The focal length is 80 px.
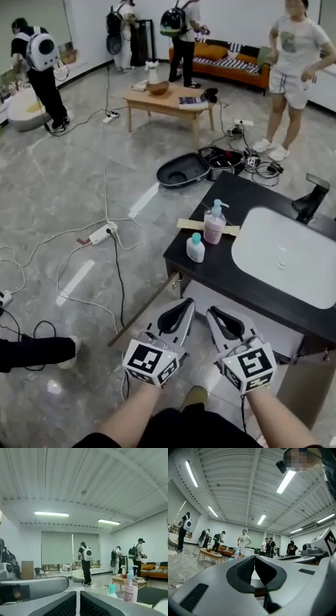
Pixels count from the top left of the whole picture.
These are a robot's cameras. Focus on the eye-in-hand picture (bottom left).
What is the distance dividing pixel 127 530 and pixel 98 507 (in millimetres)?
2348

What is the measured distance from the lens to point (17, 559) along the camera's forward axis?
2.996 metres

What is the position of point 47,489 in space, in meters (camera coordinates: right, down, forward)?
(-0.967, -1.206, 2.100)

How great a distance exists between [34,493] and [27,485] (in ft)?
1.201

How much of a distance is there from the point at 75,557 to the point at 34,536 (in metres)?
2.432

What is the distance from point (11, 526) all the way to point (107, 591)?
442.3 centimetres

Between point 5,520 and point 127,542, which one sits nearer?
point 5,520

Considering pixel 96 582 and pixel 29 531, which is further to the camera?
pixel 29 531

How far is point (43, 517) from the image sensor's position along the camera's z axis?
3.463 m

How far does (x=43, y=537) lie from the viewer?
3.991m

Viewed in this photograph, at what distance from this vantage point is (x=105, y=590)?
6.521 feet

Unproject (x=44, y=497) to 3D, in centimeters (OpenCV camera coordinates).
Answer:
(-119.1, -110.5, 236.8)

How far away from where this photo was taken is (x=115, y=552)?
150.12 inches

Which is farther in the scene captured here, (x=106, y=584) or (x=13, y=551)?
(x=13, y=551)

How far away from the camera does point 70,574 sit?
12.053ft

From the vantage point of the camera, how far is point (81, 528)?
4.773 m

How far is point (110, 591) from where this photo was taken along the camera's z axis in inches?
9.15
